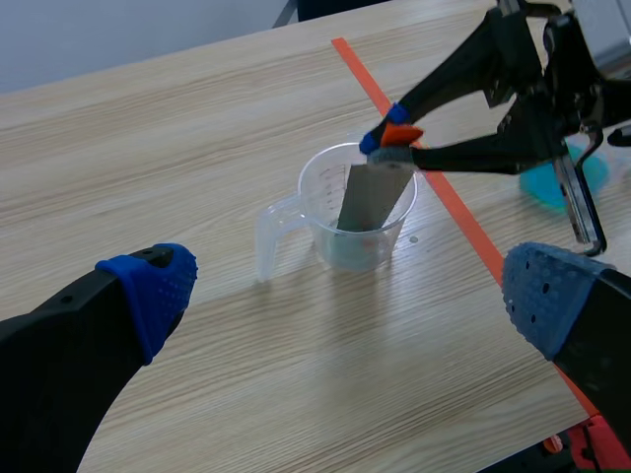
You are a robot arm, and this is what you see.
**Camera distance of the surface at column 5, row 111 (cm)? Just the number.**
49.3

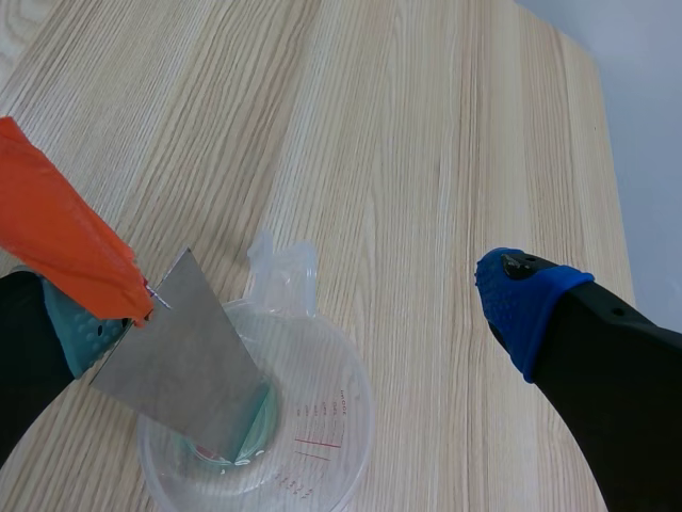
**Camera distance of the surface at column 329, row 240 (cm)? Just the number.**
30.5

